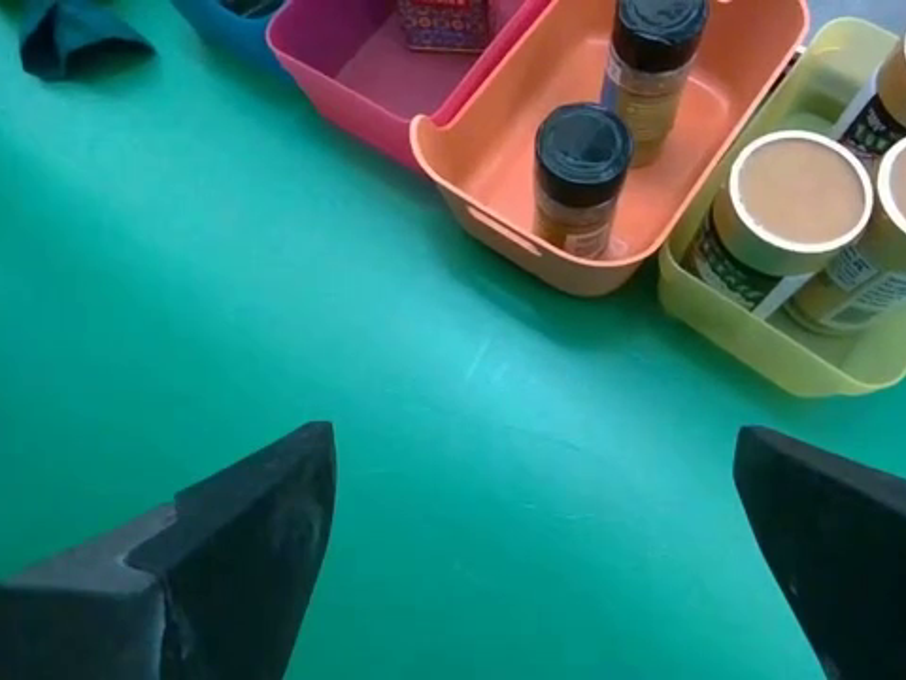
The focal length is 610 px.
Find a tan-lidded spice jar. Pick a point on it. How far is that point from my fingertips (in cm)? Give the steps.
Where the fingertips would meet: at (544, 447), depth ≈ 10.9 cm
Tan-lidded spice jar: at (791, 206), depth ≈ 25.2 cm
Ahead = object depth − fingertip depth = 25.2 − 10.9 = 14.3 cm
Right of the fingertips ≈ 11.7 cm
Down from the fingertips ≈ -7.5 cm
Straight-line distance = √(ahead² + right² + down²) = √(14.3² + 11.7² + (-7.5)²) = 19.9 cm
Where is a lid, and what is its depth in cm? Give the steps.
Location: (582, 138)
Edge pixels: (584, 104), (584, 206)
Size in pixels = 206 − 104 = 102 px
Physical size ≈ 4.6 cm
Distance = focal length × physical size ÷ size in pixels = 610 × 4.6 ÷ 102 = 27.5 cm
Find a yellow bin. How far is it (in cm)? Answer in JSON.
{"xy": [822, 367], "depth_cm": 28.4}
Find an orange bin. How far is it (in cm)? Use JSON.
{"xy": [472, 152], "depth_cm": 37.0}
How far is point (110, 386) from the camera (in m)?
0.372
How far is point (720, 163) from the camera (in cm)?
30.8
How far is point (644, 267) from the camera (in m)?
0.367
